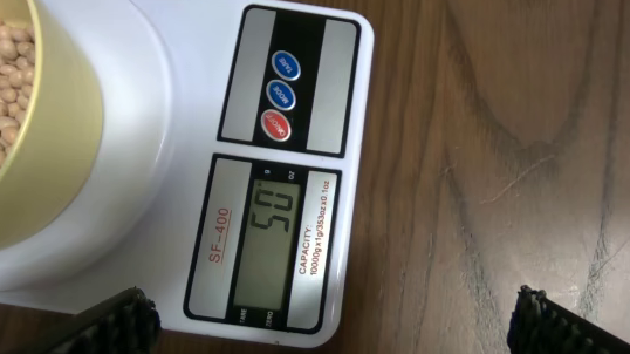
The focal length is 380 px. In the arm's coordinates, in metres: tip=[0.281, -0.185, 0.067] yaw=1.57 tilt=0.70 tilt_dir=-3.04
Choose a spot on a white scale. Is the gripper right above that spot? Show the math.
White scale: at (205, 220)
Where the gripper would land: (349, 299)
Error right in the picture ≈ -0.059 m
Error up in the picture ≈ 0.032 m
Picture right, in the arm's axes = (cos(yaw), sin(yaw)) = (cos(1.57), sin(1.57)) = (0.001, 1.000)
Picture up, in the arm's axes = (-sin(yaw), cos(yaw)) = (-1.000, 0.001)
Move = error right × picture right + error up × picture up = -0.059 × (0.001, 1.000) + 0.032 × (-1.000, 0.001) = (-0.032, -0.059) m
Target = tip + move = (0.281, -0.185) + (-0.032, -0.059) = (0.249, -0.244) m
Length of the move = √((-0.032)² + (-0.059)²) = 0.067 m
Lined up (within 0.02 m)? 0.067 ≥ 0.02, so no
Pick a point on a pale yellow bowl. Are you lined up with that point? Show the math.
Pale yellow bowl: at (41, 177)
Where the gripper would land: (349, 299)
Error right in the picture ≈ -0.092 m
Error up in the picture ≈ 0.039 m
Picture right, in the arm's axes = (cos(yaw), sin(yaw)) = (cos(1.57), sin(1.57)) = (0.001, 1.000)
Picture up, in the arm's axes = (-sin(yaw), cos(yaw)) = (-1.000, 0.001)
Move = error right × picture right + error up × picture up = -0.092 × (0.001, 1.000) + 0.039 × (-1.000, 0.001) = (-0.039, -0.092) m
Target = tip + move = (0.281, -0.185) + (-0.039, -0.092) = (0.242, -0.277) m
Length of the move = √((-0.039)² + (-0.092)²) = 0.100 m
Lined up (within 0.02 m)? 0.100 ≥ 0.02, so no
